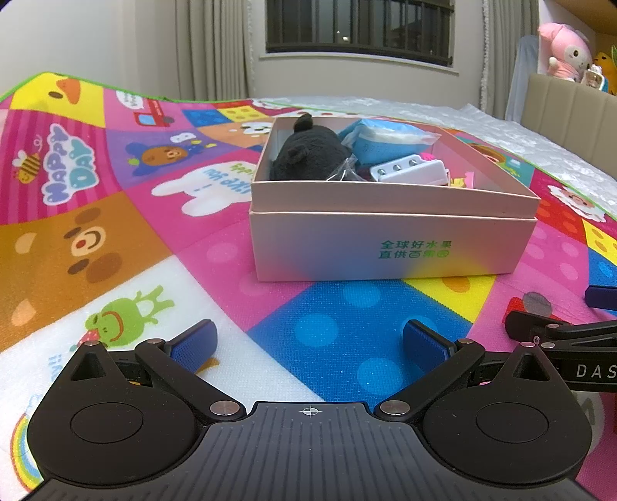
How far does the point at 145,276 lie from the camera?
0.184m

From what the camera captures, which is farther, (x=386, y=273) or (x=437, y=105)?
(x=437, y=105)

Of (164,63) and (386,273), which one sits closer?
(386,273)

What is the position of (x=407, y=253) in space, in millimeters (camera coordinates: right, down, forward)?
(61, 0, 170)

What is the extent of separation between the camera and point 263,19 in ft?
4.899

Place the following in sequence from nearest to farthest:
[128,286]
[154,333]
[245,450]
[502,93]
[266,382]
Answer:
[245,450]
[266,382]
[154,333]
[128,286]
[502,93]

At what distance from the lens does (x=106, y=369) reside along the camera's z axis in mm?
63

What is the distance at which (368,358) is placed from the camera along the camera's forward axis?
0.133 meters

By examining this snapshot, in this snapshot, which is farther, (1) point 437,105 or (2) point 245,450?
(1) point 437,105

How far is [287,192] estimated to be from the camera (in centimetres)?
14.7

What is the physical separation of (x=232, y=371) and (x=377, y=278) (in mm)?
106

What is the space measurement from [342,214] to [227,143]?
0.388 metres

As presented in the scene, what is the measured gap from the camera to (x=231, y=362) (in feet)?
0.429

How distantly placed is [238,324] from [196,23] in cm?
217.0

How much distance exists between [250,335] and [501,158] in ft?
1.786

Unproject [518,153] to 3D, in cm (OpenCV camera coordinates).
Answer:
(48.8, -23.2, 50.4)

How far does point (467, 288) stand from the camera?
0.176 meters

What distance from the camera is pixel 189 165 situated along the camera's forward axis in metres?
0.372

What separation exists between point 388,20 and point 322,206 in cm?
228.1

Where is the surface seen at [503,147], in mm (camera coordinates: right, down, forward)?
(475, -257, 544)

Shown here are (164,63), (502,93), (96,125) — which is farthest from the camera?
(502,93)

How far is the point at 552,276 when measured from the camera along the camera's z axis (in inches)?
7.05
